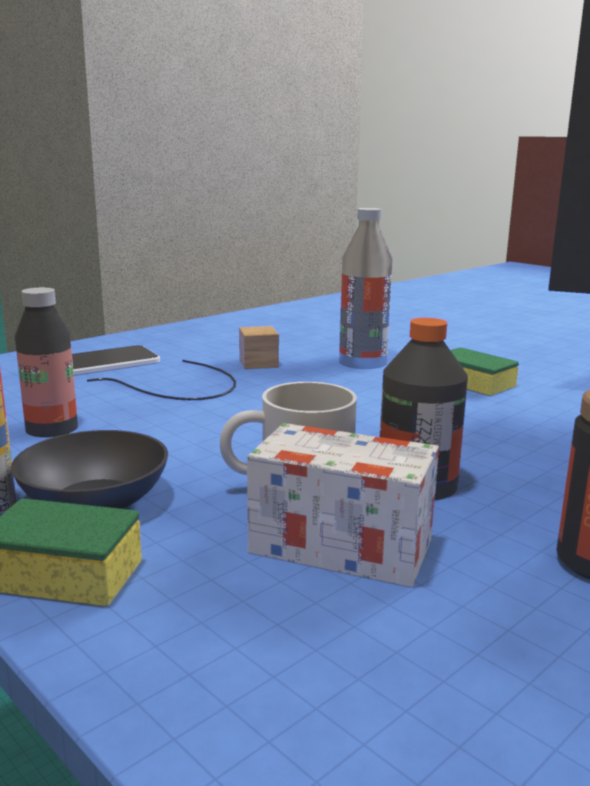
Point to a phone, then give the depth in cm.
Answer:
(112, 359), 97.0 cm

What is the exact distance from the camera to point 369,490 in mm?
483

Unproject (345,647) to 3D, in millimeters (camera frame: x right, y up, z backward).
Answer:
(30, -150, -436)

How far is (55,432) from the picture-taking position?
2.416 ft

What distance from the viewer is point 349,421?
598mm

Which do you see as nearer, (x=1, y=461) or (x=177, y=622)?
(x=177, y=622)

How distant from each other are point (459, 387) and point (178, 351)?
0.538m

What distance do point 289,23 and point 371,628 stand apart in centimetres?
158.6

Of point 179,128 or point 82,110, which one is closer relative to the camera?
point 82,110

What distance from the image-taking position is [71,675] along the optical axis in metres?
0.410

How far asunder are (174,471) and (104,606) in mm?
205

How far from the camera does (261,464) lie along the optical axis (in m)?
0.507

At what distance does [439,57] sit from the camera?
2840 mm

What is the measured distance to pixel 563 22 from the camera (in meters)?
2.554

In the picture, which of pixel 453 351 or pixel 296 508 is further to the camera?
pixel 453 351

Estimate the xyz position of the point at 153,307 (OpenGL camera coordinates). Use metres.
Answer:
(-0.310, 0.188, -1.623)

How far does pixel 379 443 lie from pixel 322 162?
4.825ft

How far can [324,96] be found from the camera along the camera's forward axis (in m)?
1.819
